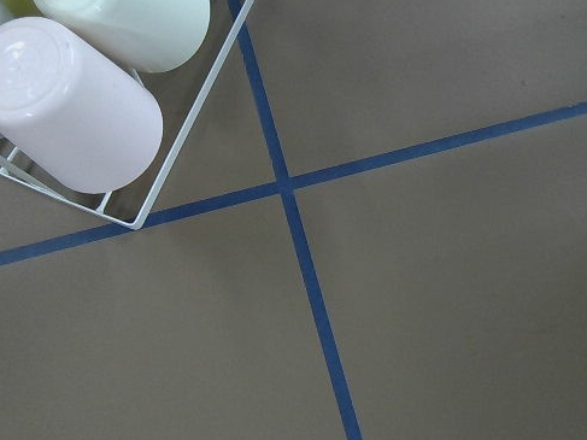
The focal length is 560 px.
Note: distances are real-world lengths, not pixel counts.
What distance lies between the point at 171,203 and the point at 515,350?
0.884ft

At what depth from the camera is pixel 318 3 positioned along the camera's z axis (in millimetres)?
455

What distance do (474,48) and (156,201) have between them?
277 millimetres

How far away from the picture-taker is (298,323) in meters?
0.40

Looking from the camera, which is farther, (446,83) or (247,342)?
(446,83)

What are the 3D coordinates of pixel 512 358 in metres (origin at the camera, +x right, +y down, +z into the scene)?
(0.155, 0.098, 0.388)

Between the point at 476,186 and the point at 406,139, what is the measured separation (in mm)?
64

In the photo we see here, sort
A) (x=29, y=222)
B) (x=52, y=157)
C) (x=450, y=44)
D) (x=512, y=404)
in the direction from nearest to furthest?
(x=52, y=157) < (x=512, y=404) < (x=29, y=222) < (x=450, y=44)

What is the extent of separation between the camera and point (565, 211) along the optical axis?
1.350 ft

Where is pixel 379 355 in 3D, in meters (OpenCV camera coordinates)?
(0.060, 0.095, 0.391)

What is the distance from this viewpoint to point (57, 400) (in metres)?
0.39

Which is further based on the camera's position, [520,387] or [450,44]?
[450,44]

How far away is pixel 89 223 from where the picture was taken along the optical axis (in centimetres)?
41.7

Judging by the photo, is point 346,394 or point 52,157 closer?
point 52,157

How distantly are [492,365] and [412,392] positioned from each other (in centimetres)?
6.0

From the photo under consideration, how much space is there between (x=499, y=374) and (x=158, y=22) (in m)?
0.32

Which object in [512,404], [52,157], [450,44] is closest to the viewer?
[52,157]

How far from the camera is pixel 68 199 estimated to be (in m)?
0.42

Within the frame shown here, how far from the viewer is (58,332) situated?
0.40 meters

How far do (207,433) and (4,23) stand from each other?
27.5 centimetres

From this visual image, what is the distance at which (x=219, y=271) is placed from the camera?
407 mm

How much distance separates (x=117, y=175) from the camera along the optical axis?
325 millimetres

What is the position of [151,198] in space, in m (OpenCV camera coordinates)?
(-0.103, -0.016, 0.414)
